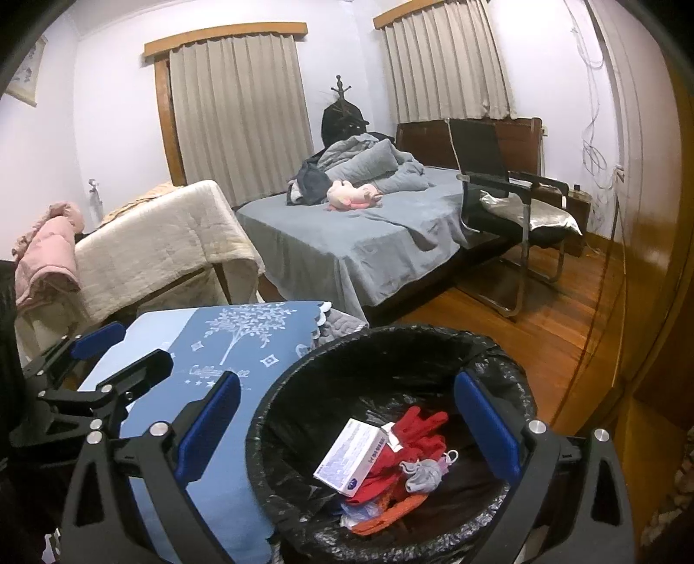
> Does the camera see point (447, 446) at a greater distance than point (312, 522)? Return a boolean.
True
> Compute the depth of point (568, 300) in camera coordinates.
About 44.2 inches
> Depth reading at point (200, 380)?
About 15.3 inches
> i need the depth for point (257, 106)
About 86.4 inches
